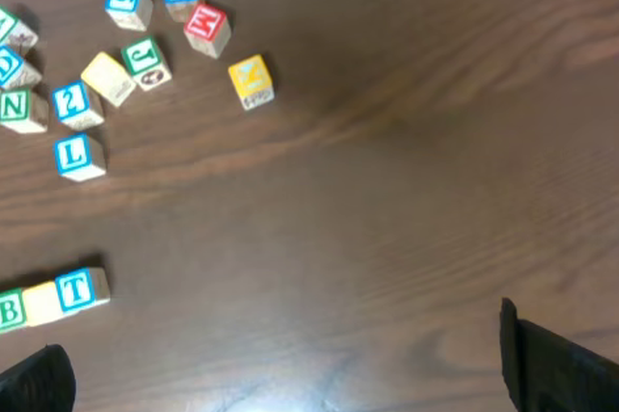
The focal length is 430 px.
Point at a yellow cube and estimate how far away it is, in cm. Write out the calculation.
Pixel: (249, 72)
Opposite edges: (243, 60), (262, 104)
Size in pixels = sqrt((262 - 243)^2 + (104 - 60)^2) = 48 px
True size: about 4.0 cm
Depth = focal length * true size / size in pixels = 430 * 4.0 / 48 = 35.8 cm
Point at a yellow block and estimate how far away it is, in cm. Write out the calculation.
Pixel: (43, 310)
Opposite edges: (36, 286), (46, 323)
Size in pixels = sqrt((46 - 36)^2 + (323 - 286)^2) = 38 px
True size: about 3.1 cm
Depth = focal length * true size / size in pixels = 430 * 3.1 / 38 = 35.1 cm
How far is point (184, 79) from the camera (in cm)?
39.9
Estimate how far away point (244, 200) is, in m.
0.38
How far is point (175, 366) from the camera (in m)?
0.36
